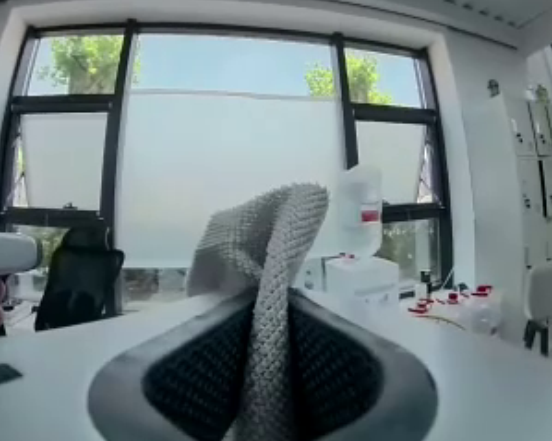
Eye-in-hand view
The depth of the cloth seen at <257, 321> is 0.1 m.
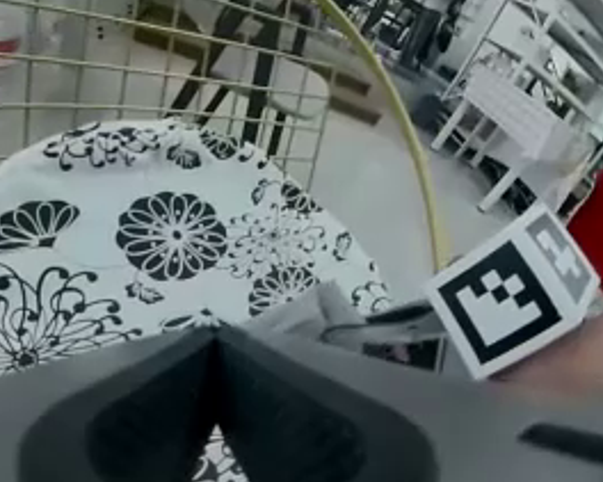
The depth of the spot at pixel <133, 275> is 0.3 m.
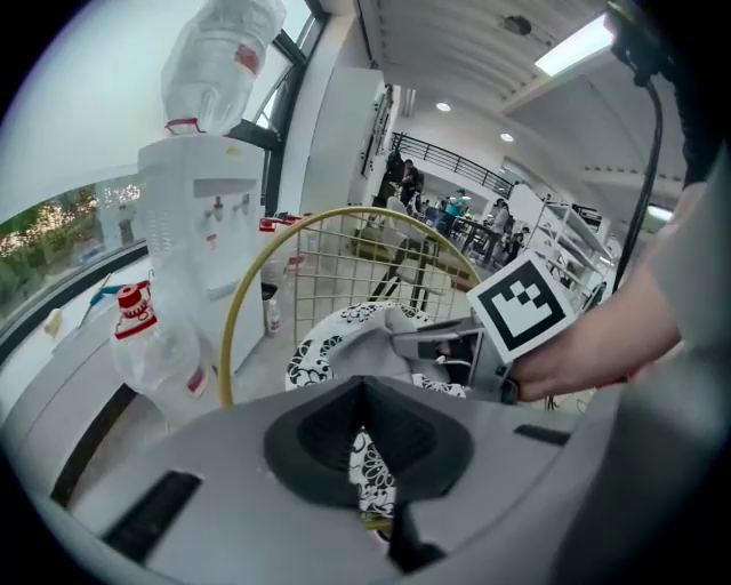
The depth of the spot at pixel <256, 392> is 0.6 m.
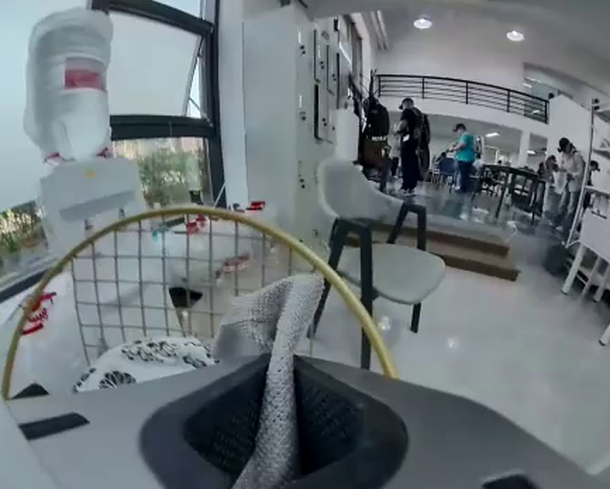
The depth of the spot at pixel <368, 102> is 2.4 m.
